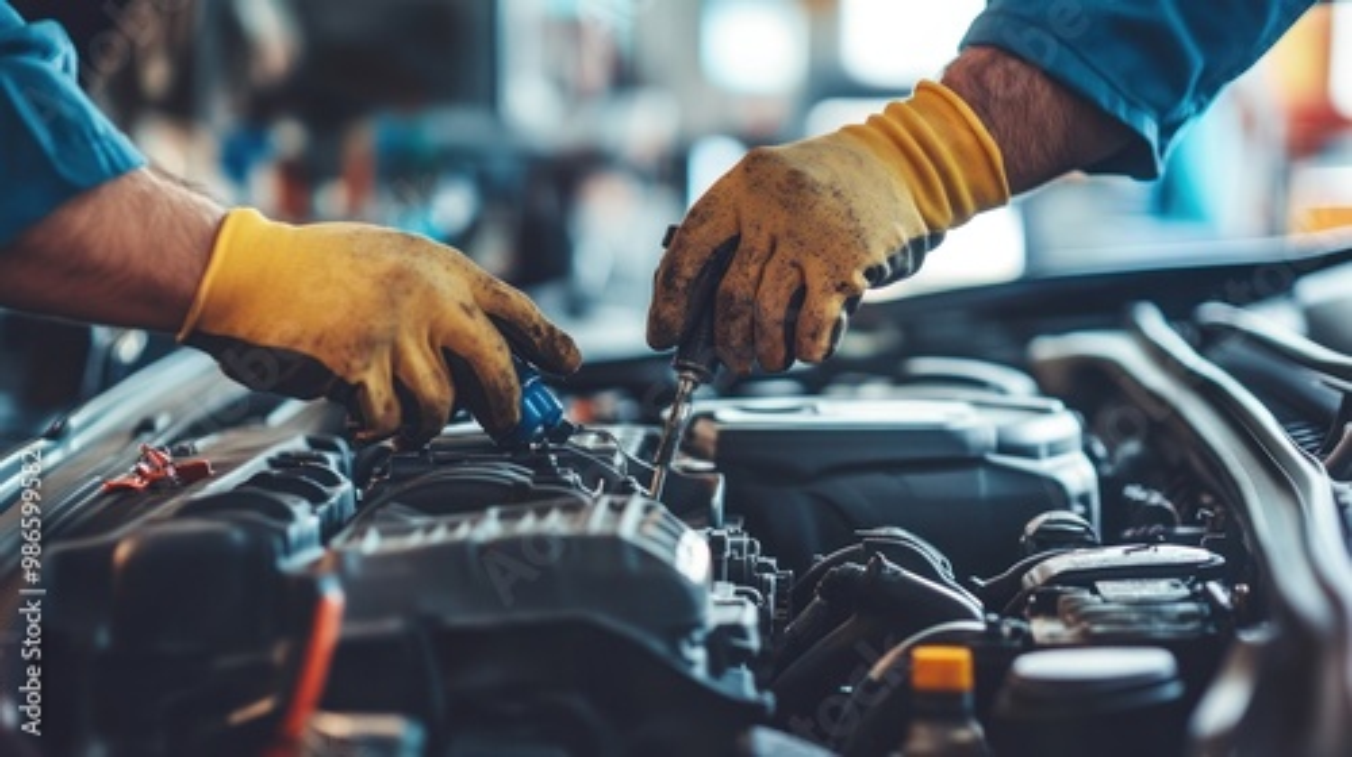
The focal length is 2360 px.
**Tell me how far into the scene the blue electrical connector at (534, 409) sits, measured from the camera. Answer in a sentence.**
Along the camera's viewing axis, the blue electrical connector at (534, 409) is 124 centimeters out.

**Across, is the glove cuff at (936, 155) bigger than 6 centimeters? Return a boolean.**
true

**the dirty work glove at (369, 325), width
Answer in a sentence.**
In reality, the dirty work glove at (369, 325) is 11 centimeters wide.

